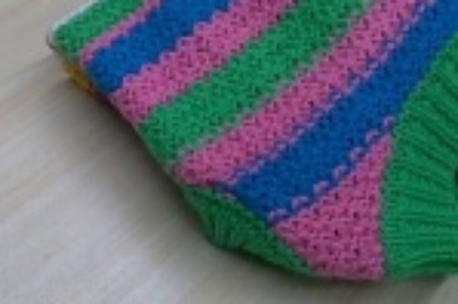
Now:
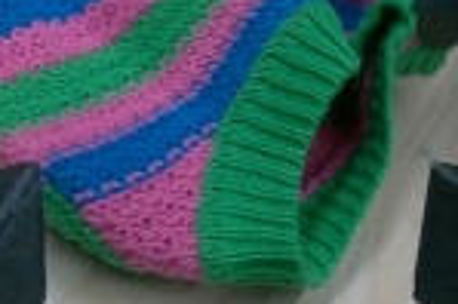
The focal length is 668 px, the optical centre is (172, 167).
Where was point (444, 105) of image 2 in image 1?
out of view
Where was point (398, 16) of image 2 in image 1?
moved
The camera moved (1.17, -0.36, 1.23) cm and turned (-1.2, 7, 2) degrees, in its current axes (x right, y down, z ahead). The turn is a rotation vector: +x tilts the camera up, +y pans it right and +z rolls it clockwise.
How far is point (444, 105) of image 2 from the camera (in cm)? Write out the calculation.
Same point in image 1: out of view, so can't triangulate
Depth: about 24.4 cm
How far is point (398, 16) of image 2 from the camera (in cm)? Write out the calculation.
Same point in image 1: it moved, so can't triangulate
Depth: about 17.5 cm
